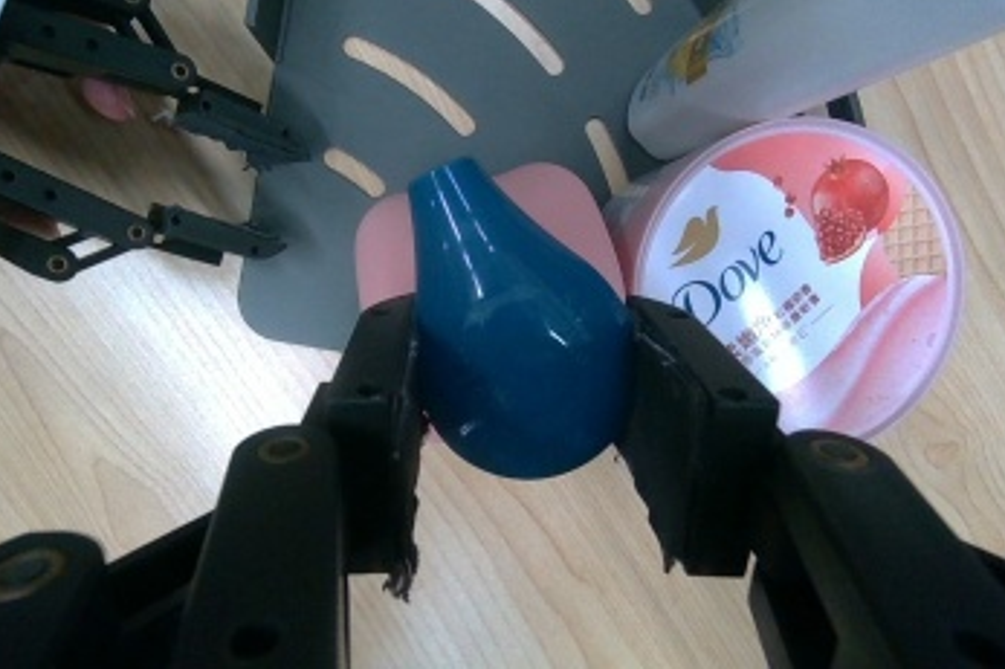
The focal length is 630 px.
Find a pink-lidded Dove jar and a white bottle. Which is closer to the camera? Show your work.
Pink-lidded Dove jar: at (786, 279), depth ~ 17.3 cm
White bottle: at (835, 44), depth ~ 12.6 cm
Depths: 12.6 < 17.3
Closer to the camera: white bottle
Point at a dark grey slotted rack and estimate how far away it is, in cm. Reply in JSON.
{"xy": [427, 33], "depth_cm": 22.8}
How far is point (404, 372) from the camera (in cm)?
8.4
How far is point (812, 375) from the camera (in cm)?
17.6
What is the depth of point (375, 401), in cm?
7.6
